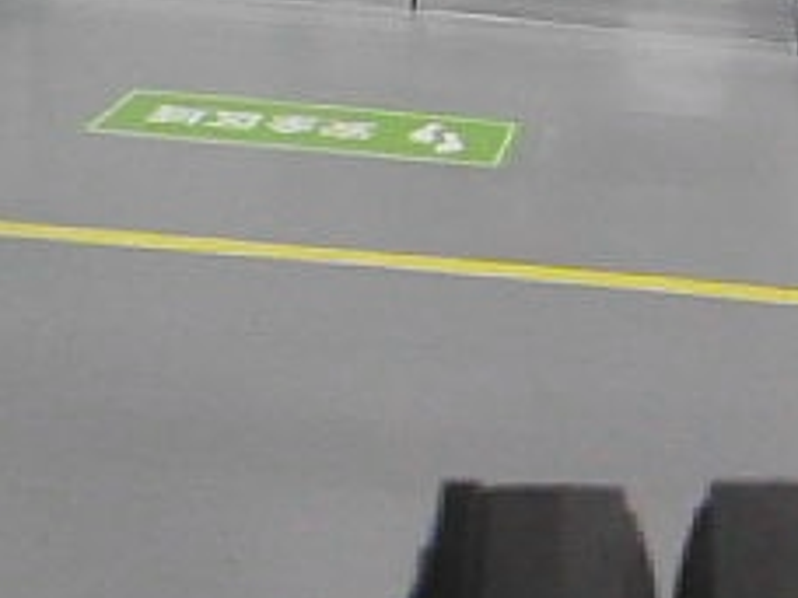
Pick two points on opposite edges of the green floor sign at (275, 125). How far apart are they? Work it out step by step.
Actual size ~ 74.6 cm
Edge pixels: (104, 112), (512, 144)
Apparent size = sqrt((512 - 104)**2 + (144 - 112)**2) = 409 px
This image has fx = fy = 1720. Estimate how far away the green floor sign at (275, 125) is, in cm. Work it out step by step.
Distance = focal length * actual size / apparent size = 1720 * 74.6 / 409 = 313.7 cm
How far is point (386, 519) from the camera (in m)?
1.910
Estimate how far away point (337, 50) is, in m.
3.664
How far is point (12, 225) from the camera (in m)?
2.636
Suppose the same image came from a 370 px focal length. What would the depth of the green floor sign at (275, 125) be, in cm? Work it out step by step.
Distance = focal length * actual size / apparent size = 370 * 74.6 / 409 = 67.5 cm
